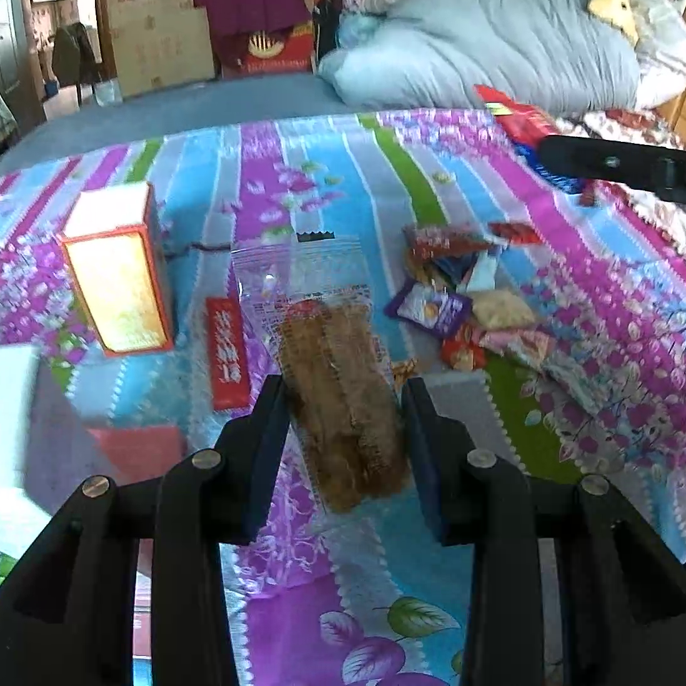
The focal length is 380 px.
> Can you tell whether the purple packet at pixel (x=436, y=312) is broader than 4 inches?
no
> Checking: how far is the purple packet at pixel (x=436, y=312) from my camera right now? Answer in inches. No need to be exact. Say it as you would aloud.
fourteen inches
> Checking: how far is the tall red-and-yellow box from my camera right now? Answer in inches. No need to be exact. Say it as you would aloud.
ten inches
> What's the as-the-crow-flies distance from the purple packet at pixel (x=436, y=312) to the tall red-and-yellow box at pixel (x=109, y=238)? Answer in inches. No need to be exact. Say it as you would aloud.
eleven inches
